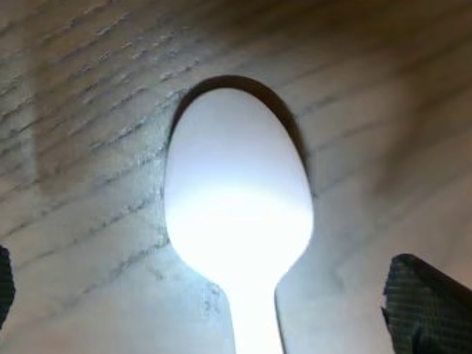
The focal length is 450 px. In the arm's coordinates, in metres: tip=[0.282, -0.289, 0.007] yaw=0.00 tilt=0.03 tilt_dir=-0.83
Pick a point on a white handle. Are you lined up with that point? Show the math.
White handle: pixel (252, 304)
Spot straight below the gripper: (193, 248)
Offset right in the image ≈ 0.016 m
Offset up in the image ≈ -0.024 m
Image right, in the arm's axes = (cos(yaw), sin(yaw)) = (cos(0.00), sin(0.00)) = (1.000, 0.000)
Image up, in the arm's axes = (-sin(yaw), cos(yaw)) = (0.000, 1.000)
Move = offset right * image right + offset up * image up = 0.016 * (1.000, 0.000) + (-0.024) * (0.000, 1.000) = (0.016, -0.024) m
New position = tip + move = (0.282, -0.289) + (0.016, -0.024) = (0.298, -0.313) m
Distance to move = sqrt(0.016^2 + (-0.024)^2) = 0.029 m
Lined up (within 0.02 m)? 0.029 >= 0.02, so no
